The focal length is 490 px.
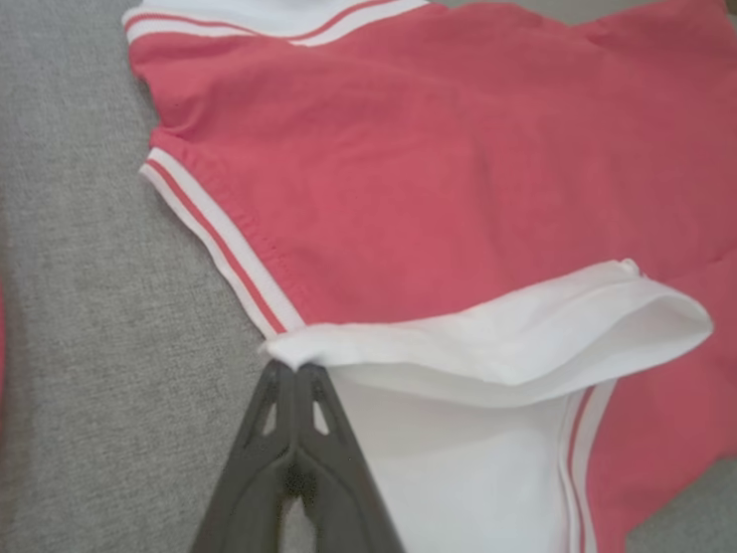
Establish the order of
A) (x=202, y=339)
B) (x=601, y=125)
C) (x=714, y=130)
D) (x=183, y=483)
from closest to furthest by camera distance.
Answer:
(x=183, y=483) < (x=202, y=339) < (x=601, y=125) < (x=714, y=130)

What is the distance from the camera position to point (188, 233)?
6.07 inches

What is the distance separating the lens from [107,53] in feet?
0.598

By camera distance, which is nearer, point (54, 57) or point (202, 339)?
point (202, 339)

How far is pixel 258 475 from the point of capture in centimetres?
6.9

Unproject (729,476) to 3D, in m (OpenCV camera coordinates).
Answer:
(0.145, 0.081, 0.205)

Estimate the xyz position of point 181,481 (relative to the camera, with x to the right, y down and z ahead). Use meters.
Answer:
(-0.049, 0.054, 0.117)

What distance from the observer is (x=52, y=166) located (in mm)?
147

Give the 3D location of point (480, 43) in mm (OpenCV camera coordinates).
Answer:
(53, -112, 257)

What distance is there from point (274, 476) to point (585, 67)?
297 mm

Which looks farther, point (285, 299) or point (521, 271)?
point (521, 271)

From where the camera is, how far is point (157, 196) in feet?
0.514

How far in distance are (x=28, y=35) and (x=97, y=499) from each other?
0.565 ft

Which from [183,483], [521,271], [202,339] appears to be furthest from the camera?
[521,271]

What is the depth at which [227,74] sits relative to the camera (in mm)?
174

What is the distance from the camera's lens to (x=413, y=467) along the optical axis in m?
0.134

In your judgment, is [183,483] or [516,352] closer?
[183,483]

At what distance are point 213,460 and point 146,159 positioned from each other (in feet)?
0.343

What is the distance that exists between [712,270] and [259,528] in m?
0.255

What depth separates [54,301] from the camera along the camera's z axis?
12.6 cm

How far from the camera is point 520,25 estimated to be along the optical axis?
27.8cm

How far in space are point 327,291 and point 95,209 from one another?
3.08 inches

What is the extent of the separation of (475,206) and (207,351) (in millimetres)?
118
